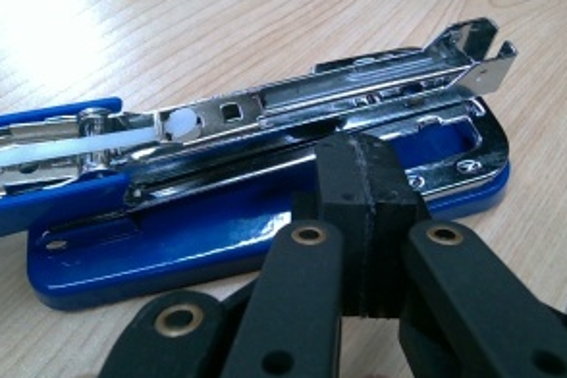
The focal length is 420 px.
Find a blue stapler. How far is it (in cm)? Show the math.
Location: (145, 195)
Edges: (197, 102), (230, 272)
Span in the image = √((230 − 197)² + (272 − 102)²) = 173 px
True span ≈ 4.3 cm
Distance = focal length × true span / span in the image = 420 × 4.3 / 173 = 10.4 cm
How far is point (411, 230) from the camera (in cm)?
7.0
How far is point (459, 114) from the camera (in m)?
0.11
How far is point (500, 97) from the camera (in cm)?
15.1
